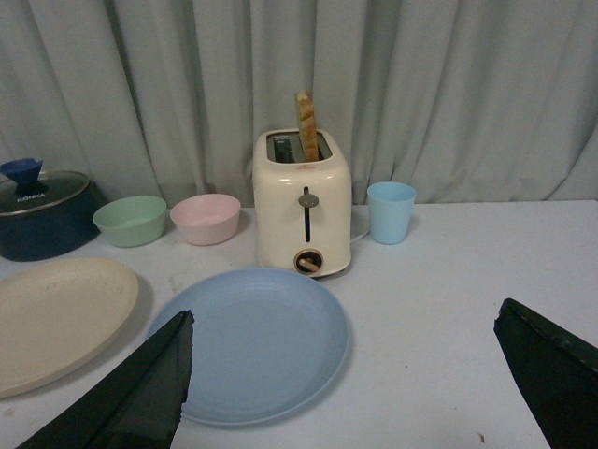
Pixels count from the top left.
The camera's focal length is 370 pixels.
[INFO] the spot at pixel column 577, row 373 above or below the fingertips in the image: below
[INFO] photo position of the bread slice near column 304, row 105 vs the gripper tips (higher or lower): higher
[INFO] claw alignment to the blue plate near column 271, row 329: left by 4.2 centimeters / down by 25.7 centimeters
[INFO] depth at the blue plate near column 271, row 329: 44.4 centimeters
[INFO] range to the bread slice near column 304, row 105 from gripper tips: 44.1 centimeters
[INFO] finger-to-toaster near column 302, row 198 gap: 35.3 centimeters
